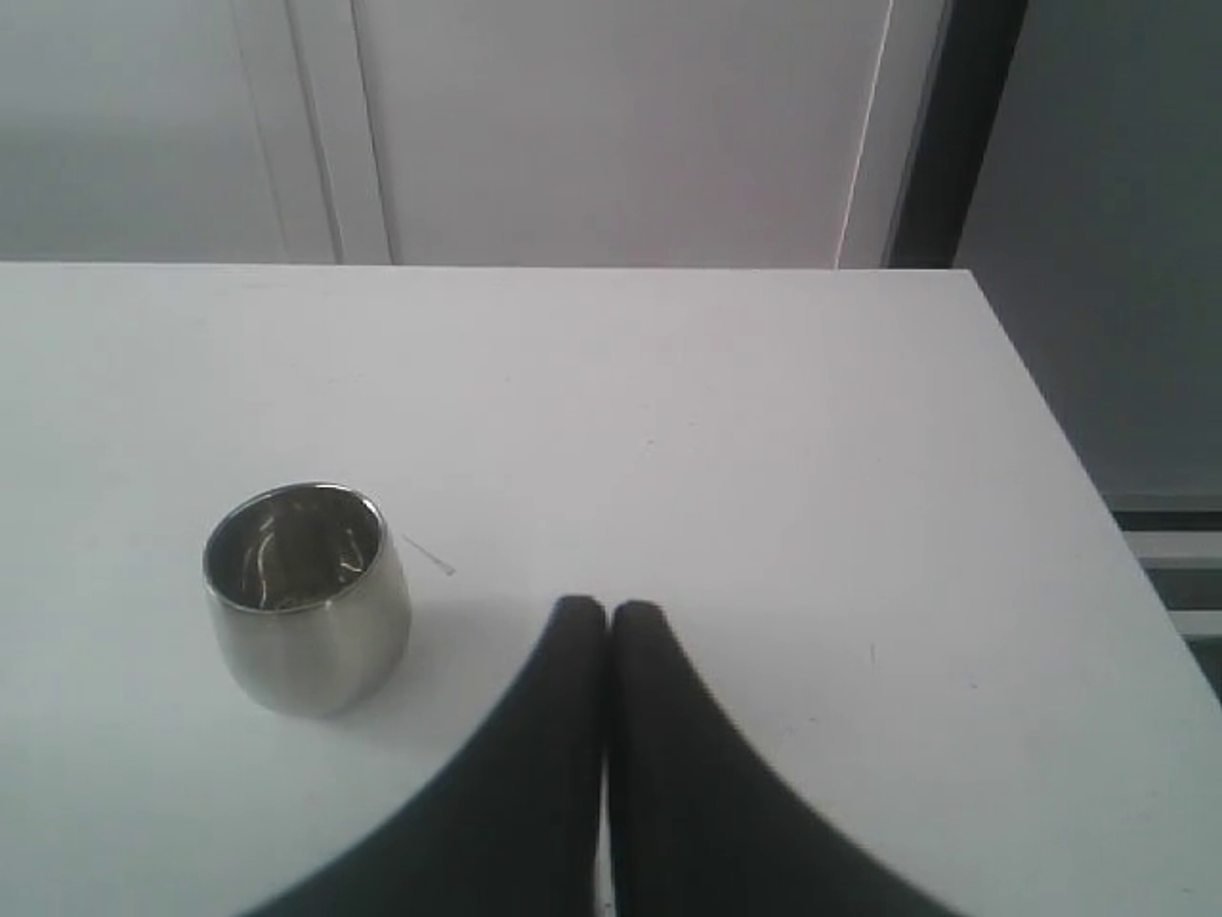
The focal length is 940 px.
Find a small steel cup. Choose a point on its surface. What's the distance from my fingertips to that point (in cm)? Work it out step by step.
Where the fingertips would meet: at (604, 670), depth ~ 12.0 cm
Small steel cup: at (302, 574), depth ~ 40.6 cm
Forward = object depth - fingertip depth = 40.6 - 12.0 = 28.6 cm
Right of the fingertips ~ -13.1 cm
Down from the fingertips ~ 3.4 cm
Distance = sqrt(forward**2 + right**2 + down**2) = sqrt(28.6**2 + (-13.1)**2 + 3.4**2) = 31.6 cm
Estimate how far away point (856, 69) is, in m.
0.97
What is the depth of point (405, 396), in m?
0.58
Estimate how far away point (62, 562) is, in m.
0.47
